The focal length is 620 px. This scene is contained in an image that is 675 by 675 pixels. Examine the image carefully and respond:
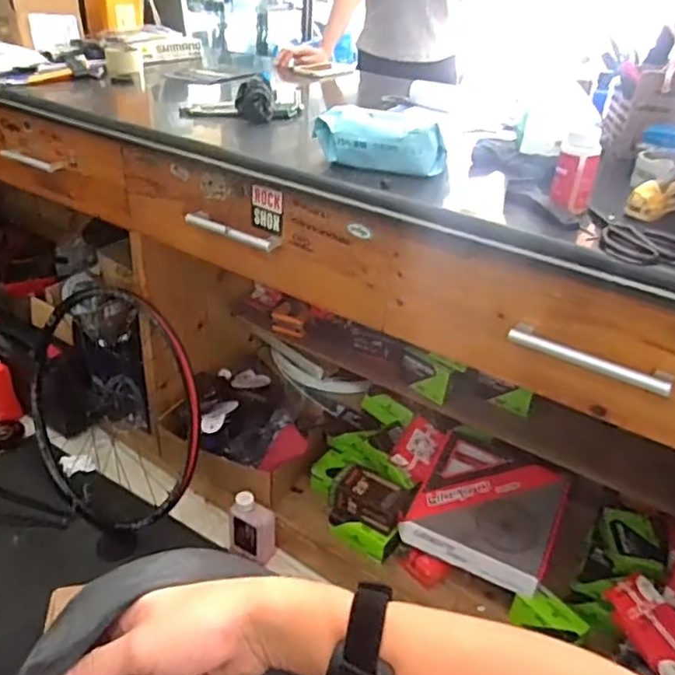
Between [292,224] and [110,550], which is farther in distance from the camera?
[110,550]

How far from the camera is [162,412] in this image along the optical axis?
4.779ft

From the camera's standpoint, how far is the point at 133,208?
118.4 cm

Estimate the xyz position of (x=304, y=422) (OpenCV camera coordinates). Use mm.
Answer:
(-80, 203, 1487)

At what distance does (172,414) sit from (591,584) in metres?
0.942

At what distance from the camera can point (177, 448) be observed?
4.810 ft

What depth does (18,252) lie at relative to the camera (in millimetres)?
1827

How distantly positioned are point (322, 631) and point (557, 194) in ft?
2.014

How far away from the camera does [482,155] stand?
3.033 ft

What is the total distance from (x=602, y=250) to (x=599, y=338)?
11.5 cm

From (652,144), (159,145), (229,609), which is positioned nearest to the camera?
(229,609)

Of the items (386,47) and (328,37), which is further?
(386,47)

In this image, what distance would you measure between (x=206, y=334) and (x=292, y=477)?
0.410 m

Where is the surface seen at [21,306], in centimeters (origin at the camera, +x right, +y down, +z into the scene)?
(-88.7, -8.8, 170.2)

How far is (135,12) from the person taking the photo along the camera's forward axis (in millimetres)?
1667

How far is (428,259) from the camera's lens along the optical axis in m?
0.847

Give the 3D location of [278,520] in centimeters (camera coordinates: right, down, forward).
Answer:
(-13.2, 40.3, 137.7)

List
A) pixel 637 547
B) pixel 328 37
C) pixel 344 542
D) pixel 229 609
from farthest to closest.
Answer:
pixel 328 37 > pixel 344 542 > pixel 637 547 > pixel 229 609

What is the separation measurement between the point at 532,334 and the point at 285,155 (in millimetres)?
596

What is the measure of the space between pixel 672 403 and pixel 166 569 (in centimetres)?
60.3

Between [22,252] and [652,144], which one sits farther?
[22,252]

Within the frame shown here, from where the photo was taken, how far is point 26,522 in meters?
1.415

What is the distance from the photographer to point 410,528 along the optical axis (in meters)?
1.193
